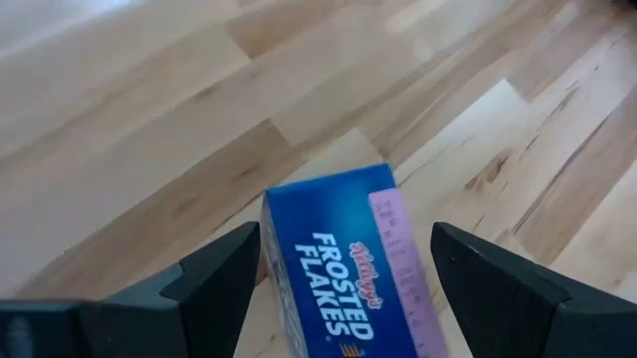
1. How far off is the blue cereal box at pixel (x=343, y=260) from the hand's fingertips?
17mm
